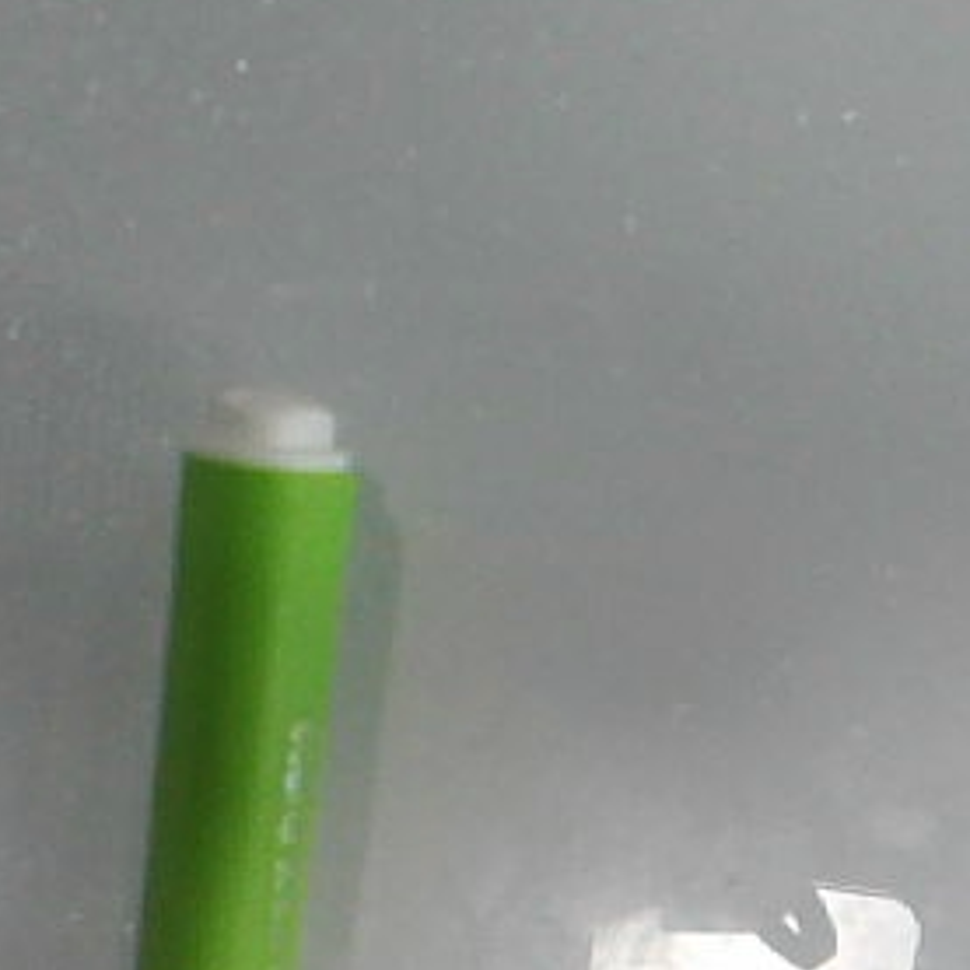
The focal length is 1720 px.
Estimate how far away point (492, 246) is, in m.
0.163
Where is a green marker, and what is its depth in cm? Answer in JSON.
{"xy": [267, 488], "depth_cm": 15.1}
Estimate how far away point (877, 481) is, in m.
0.166
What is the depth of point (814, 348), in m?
0.164
